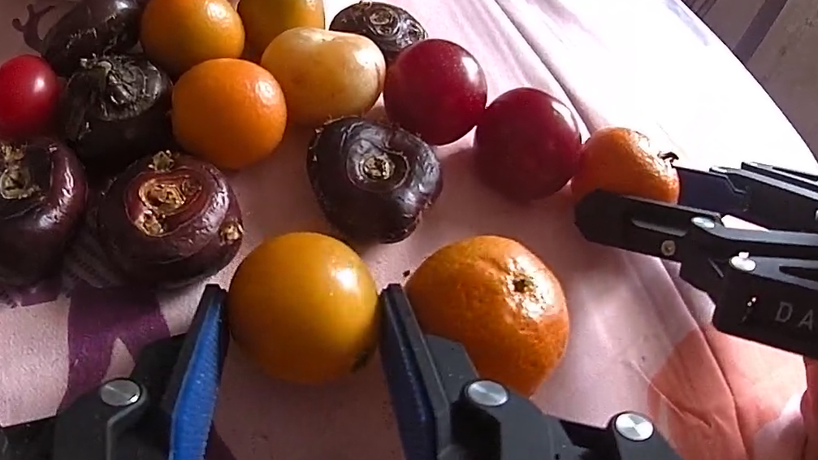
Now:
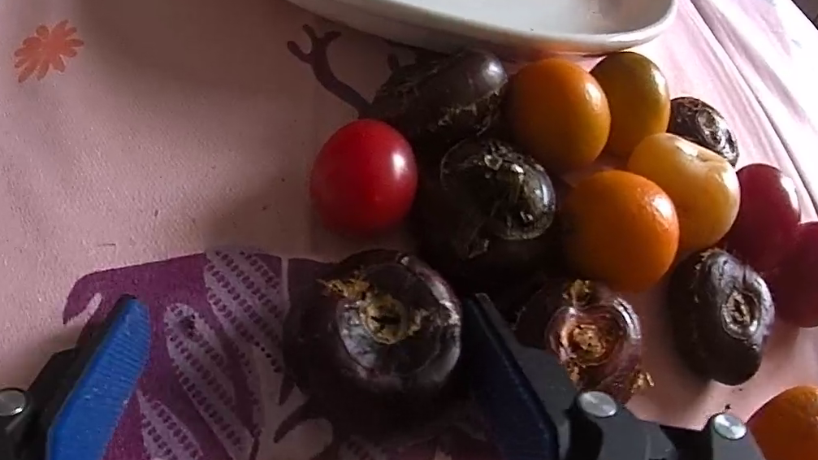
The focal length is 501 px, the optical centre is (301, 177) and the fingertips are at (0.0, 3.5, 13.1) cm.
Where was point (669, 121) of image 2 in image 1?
[330, 21]
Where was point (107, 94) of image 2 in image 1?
out of view
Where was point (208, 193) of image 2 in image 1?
out of view
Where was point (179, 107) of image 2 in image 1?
out of view
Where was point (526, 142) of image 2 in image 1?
[152, 52]
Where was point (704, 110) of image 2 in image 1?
[381, 9]
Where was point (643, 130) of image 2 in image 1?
[280, 28]
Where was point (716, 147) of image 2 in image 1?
[384, 37]
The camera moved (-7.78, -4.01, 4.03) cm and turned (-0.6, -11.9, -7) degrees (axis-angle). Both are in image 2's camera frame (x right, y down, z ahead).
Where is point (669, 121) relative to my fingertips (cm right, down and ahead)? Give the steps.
In image 1: (330, 21)
Lens distortion: too large to triangulate
Depth ~ 15.3 cm
Right of the camera ~ 14.1 cm
Down from the camera ~ -2.1 cm
From the fingertips = (right, down, depth) - fingertips = (14.1, -2.1, 15.3) - (0.0, 3.5, 13.1) = (14.1, -5.6, 2.2) cm
Between the fingers? no
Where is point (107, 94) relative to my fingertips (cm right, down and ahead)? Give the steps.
In image 1: out of view, so can't triangulate
Depth ~ 16.5 cm
Right of the camera ~ -6.8 cm
Down from the camera ~ -2.9 cm
From the fingertips = (right, down, depth) - fingertips = (-6.8, -2.9, 16.5) - (0.0, 3.5, 13.1) = (-6.8, -6.4, 3.4) cm
Between the fingers? no
